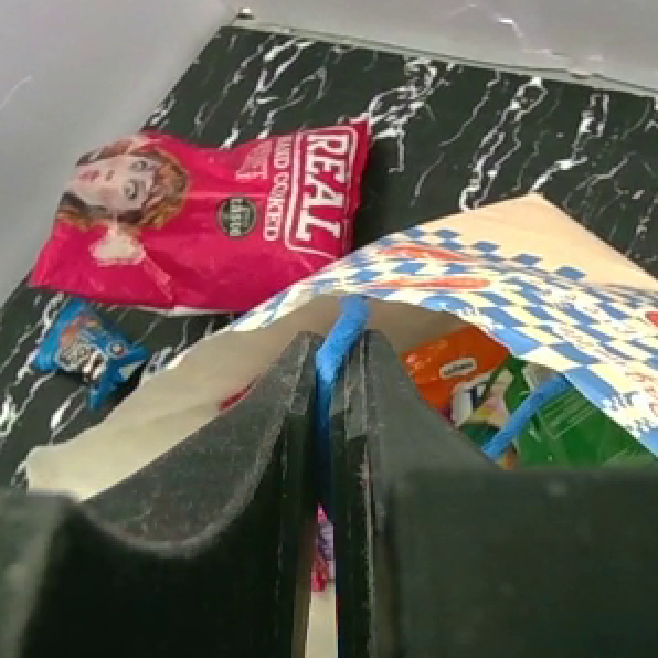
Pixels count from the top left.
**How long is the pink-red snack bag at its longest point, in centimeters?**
22.0 centimetres.

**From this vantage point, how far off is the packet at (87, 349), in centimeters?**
67.5 centimetres.

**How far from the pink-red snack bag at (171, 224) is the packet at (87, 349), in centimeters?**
12.3 centimetres.

